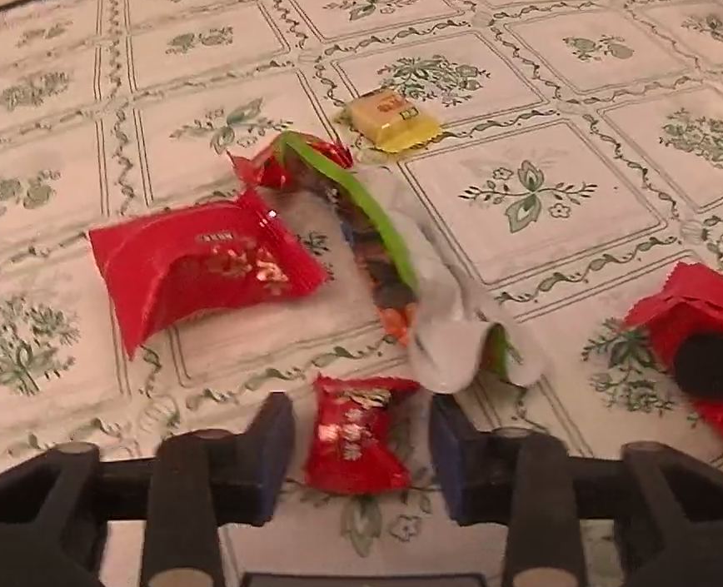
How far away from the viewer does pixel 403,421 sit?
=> approximately 16.7 centimeters
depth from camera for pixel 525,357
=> approximately 18.1 centimeters
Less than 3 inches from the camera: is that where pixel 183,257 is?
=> no
